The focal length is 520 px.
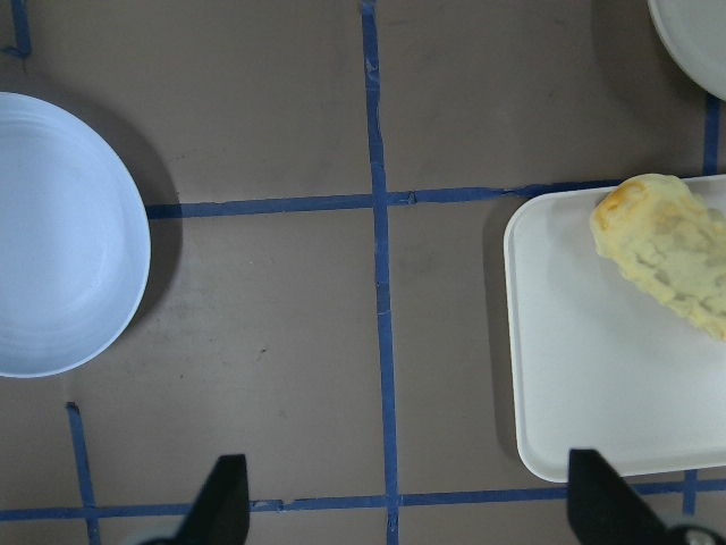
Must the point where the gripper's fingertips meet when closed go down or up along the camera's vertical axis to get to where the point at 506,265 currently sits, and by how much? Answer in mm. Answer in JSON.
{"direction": "up", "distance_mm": 63}

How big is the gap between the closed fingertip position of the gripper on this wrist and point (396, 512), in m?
0.297

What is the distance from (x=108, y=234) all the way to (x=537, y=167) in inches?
12.51

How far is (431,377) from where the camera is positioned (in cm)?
40.4

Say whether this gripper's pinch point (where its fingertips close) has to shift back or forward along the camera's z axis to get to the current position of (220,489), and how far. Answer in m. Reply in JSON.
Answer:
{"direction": "back", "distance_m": 0.036}

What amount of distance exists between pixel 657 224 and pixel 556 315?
0.096m

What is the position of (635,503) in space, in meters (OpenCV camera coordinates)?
(0.058, 0.052, 0.115)

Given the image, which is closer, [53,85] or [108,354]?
[53,85]

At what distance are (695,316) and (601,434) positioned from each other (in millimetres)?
117

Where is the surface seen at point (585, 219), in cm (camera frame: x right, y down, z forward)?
(15.7, -3.6, 38.0)

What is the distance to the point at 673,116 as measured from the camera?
370mm

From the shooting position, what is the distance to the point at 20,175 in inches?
15.04

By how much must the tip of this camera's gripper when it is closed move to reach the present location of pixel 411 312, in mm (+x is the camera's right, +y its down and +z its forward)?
(20, -27, 236)

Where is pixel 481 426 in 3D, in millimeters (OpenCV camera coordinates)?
(87, 123, 410)

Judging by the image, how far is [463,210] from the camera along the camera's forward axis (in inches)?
15.07

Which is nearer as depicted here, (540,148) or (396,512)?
(540,148)

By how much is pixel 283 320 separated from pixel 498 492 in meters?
0.220

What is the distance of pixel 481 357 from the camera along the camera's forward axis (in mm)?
401

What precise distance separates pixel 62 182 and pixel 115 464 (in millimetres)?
225

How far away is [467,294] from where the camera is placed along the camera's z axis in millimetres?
393

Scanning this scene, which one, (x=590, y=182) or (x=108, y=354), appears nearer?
(x=590, y=182)

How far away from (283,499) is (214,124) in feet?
0.969

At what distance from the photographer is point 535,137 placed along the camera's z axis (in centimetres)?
37.4

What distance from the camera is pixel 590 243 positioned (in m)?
0.383

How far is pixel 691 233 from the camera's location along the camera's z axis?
334 millimetres
